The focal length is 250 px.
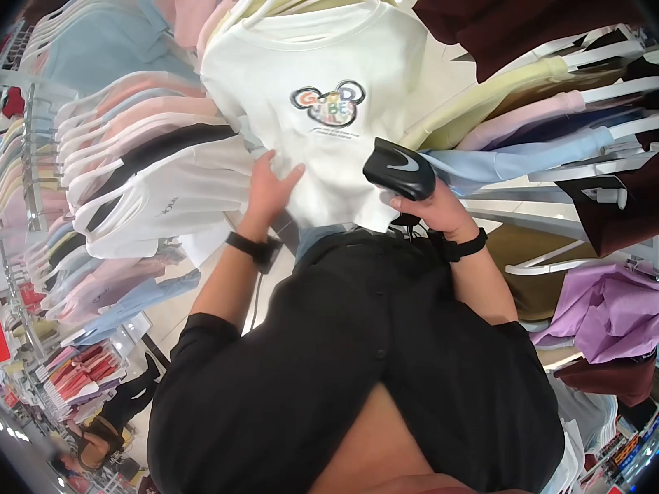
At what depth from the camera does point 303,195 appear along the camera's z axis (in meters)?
0.617

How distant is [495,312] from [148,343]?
243.2cm

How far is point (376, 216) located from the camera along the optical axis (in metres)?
0.389

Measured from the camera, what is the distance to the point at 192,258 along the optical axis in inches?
58.95

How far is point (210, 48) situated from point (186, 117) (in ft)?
0.549

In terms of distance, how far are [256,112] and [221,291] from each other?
0.341 metres

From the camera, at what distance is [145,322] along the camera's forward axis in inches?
63.31

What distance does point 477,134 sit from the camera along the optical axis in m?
0.222

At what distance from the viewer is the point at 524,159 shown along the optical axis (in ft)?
0.547

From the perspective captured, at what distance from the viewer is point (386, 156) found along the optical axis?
30.0cm

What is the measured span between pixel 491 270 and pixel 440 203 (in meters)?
0.139

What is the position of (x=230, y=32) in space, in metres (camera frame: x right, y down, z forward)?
(-0.140, -0.303, 0.242)

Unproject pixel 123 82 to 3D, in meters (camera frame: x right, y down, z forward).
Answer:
(-0.434, -0.343, 0.309)

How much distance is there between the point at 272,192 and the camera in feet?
1.315

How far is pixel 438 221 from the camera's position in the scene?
341 millimetres

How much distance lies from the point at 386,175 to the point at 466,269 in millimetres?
196

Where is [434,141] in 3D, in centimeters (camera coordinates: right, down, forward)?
(15.3, -15.3, 32.5)
